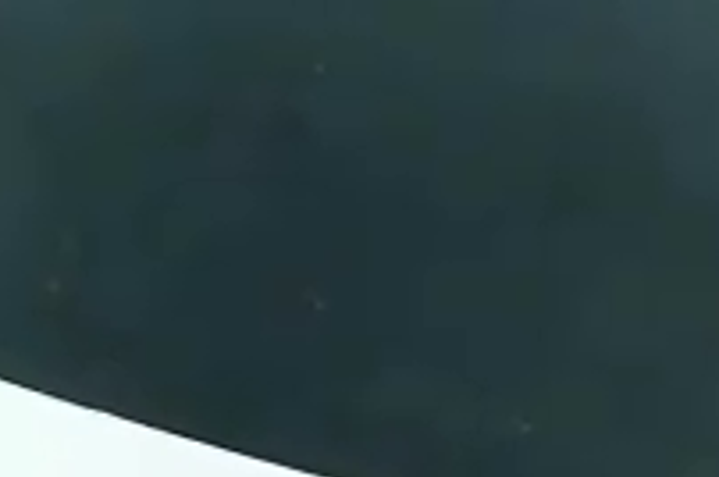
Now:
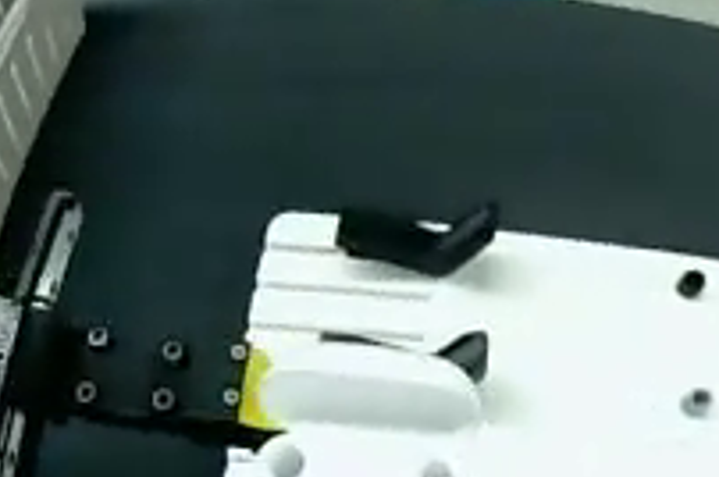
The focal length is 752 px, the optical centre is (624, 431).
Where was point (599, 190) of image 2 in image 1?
[72, 185]
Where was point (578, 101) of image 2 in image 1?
out of view
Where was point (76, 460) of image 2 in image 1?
out of view
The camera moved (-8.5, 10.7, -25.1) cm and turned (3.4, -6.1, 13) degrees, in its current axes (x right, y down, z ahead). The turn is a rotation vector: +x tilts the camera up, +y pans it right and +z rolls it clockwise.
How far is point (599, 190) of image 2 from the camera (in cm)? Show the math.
In image 1: (72, 185)
Lens distortion: too large to triangulate
Estimated depth ~ 37.1 cm
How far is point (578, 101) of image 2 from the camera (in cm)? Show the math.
In image 1: out of view, so can't triangulate
Estimated depth ~ 38.6 cm
